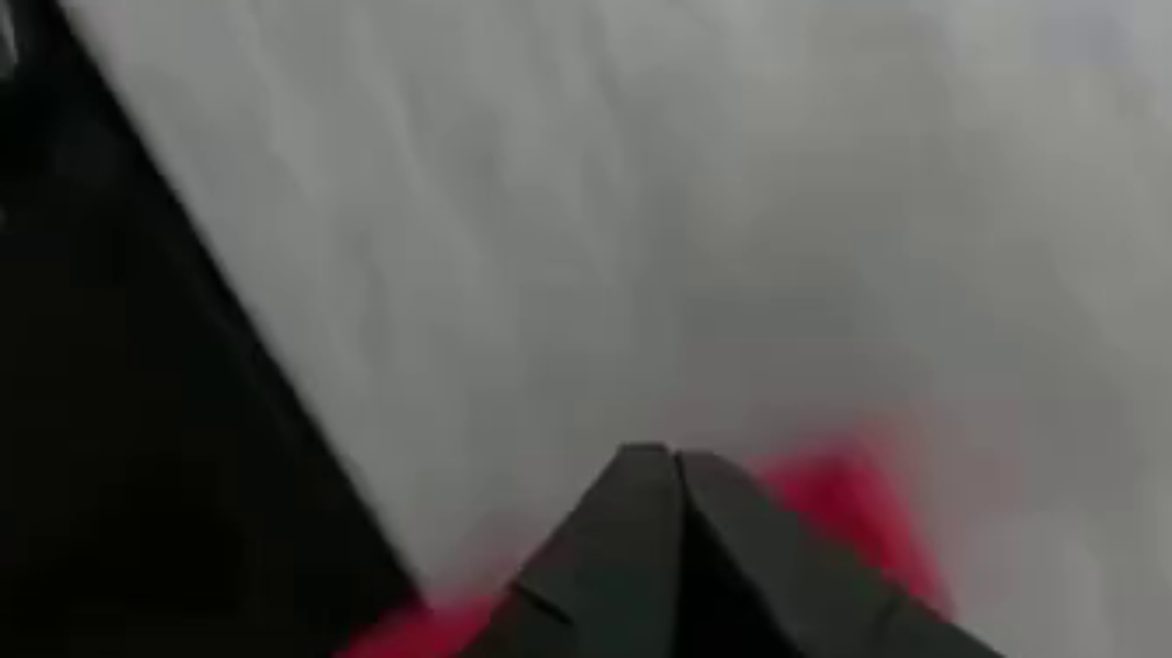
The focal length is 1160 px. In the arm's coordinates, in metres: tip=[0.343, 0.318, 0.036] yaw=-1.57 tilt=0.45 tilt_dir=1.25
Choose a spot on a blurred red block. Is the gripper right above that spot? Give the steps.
Blurred red block: at (876, 512)
Where the gripper would land: (777, 405)
Offset right in the picture ≈ 0.012 m
Offset up in the picture ≈ -0.012 m
Picture right, in the arm's axes = (cos(yaw), sin(yaw)) = (cos(-1.57), sin(-1.57)) = (0.001, -1.000)
Picture up, in the arm's axes = (-sin(yaw), cos(yaw)) = (1.000, 0.001)
Move = offset right · picture right + offset up · picture up = 0.012 · (0.001, -1.000) + (-0.012) · (1.000, 0.001) = (-0.012, -0.012) m
New position = tip + move = (0.343, 0.318) + (-0.012, -0.012) = (0.331, 0.306) m
Length of the move = √((-0.012)² + (-0.012)²) = 0.017 m
Lined up (within 0.02 m)? 0.017 < 0.02, so yes
